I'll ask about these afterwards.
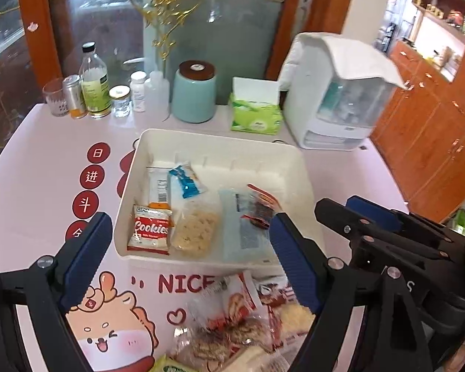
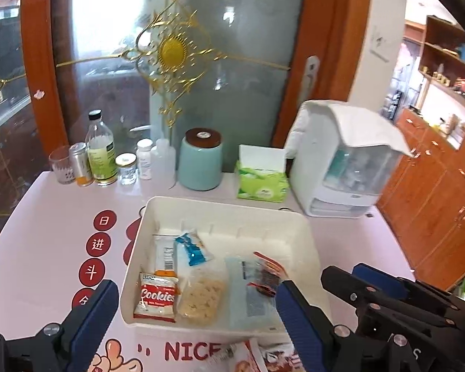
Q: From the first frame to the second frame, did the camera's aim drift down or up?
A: up
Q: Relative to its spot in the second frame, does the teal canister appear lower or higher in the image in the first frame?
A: higher
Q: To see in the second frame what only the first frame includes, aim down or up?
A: down
